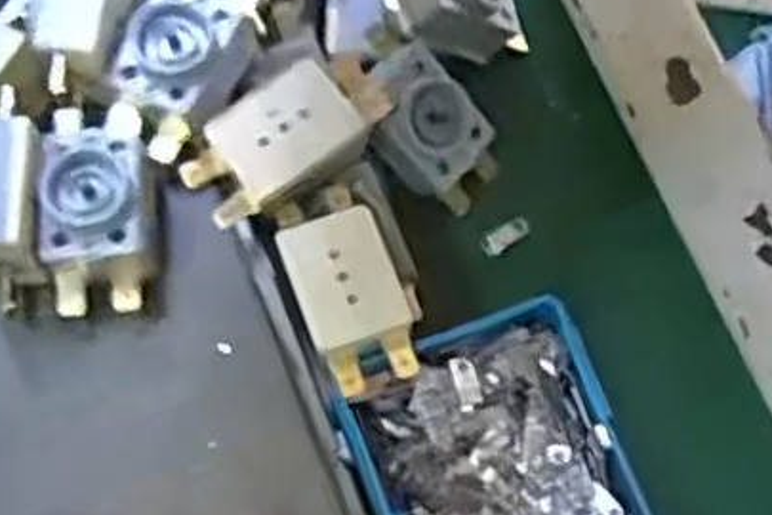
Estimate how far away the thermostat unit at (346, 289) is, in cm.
31.8
